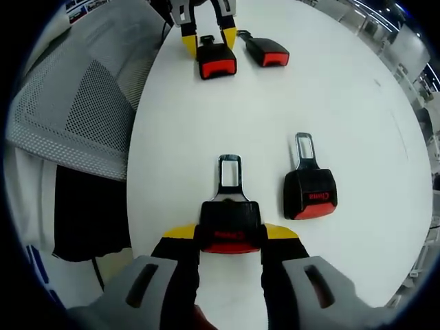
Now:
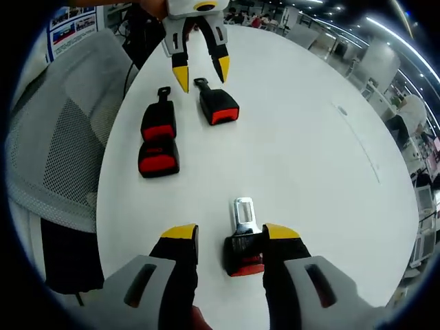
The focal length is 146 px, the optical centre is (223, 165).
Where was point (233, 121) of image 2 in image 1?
[282, 66]
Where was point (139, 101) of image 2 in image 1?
[178, 48]
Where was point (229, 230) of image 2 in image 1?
[288, 167]
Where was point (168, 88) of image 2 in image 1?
[211, 36]
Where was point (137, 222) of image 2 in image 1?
[183, 156]
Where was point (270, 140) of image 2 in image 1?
[318, 90]
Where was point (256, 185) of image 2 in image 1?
[310, 126]
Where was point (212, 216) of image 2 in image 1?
[271, 150]
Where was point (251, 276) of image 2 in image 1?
[306, 223]
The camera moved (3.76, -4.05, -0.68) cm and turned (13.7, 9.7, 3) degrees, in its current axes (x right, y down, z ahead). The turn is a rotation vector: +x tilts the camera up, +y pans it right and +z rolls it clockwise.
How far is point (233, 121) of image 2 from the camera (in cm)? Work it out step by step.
Match in image 1: (282, 66)
Lens distortion: too large to triangulate
Estimated depth ≈ 24.7 cm
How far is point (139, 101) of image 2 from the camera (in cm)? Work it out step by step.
Match in image 1: (178, 48)
Lens distortion: too large to triangulate
Estimated depth ≈ 25.5 cm
